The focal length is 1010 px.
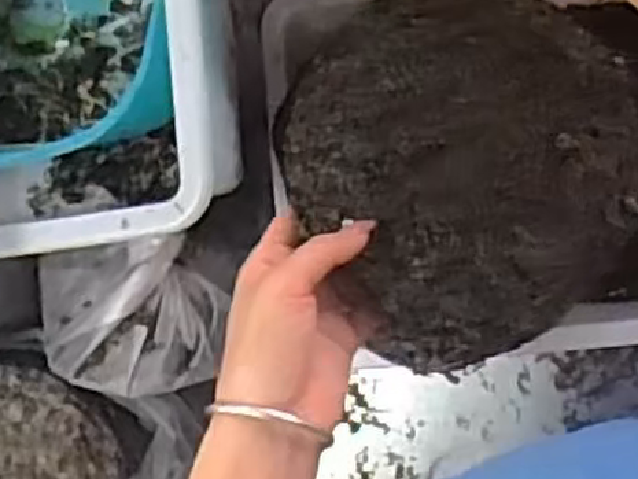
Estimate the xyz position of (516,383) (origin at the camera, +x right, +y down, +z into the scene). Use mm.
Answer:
(161, 117, 815)

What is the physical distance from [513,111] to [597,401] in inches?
13.59

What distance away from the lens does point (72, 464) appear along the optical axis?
2.575 ft

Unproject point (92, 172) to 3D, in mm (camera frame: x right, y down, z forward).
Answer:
(-151, -47, 710)

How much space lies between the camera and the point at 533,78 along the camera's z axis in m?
0.55

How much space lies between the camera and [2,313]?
2.562 feet

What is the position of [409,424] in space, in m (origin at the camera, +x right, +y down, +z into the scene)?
(0.075, 0.150, 0.832)

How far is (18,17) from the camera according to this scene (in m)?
0.72

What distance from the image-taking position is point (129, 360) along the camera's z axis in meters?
0.73

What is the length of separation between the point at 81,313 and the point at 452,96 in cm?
32.6

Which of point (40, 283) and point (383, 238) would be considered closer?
point (383, 238)

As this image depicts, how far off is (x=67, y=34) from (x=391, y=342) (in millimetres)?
304

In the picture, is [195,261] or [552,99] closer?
[552,99]

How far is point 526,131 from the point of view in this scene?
54.6 cm

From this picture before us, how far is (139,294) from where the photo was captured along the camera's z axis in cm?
71.6

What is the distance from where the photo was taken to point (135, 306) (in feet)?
2.36

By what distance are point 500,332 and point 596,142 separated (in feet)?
0.40

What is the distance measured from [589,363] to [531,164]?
308 millimetres

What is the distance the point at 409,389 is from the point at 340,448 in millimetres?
74

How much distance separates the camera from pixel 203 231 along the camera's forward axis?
72.2cm
